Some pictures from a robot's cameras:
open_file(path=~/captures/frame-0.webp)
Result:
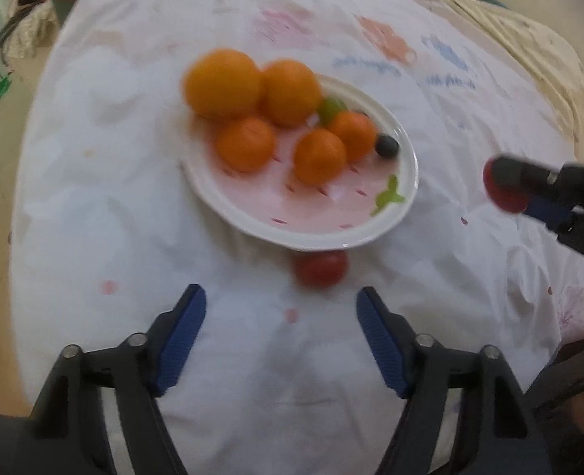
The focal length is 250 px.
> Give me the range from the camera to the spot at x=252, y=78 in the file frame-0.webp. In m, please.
0.155 m.
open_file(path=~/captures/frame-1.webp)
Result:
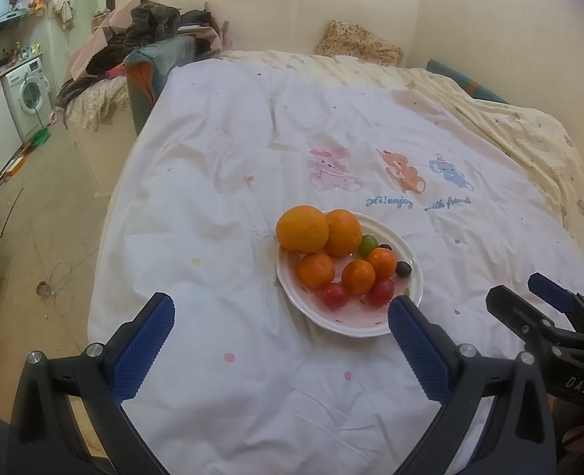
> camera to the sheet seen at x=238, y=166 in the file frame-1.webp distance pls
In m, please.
0.413 m.
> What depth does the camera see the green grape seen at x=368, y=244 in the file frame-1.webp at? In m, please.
0.340 m.
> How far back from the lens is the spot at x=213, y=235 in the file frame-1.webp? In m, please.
0.311 m.
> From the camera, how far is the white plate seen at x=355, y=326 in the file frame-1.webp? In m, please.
0.263 m.
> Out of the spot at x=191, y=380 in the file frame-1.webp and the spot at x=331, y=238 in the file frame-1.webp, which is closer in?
The spot at x=191, y=380 in the file frame-1.webp.
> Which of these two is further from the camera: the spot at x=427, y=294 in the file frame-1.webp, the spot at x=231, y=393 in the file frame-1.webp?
The spot at x=427, y=294 in the file frame-1.webp.
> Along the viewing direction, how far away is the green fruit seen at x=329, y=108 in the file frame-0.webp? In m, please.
0.209 m.
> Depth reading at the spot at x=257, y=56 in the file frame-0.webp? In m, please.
0.238 m.
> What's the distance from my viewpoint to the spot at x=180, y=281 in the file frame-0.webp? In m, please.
0.150 m.
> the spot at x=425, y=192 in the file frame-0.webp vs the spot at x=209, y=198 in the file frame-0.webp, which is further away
The spot at x=425, y=192 in the file frame-0.webp.
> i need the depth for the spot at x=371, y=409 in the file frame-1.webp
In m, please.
0.204 m.
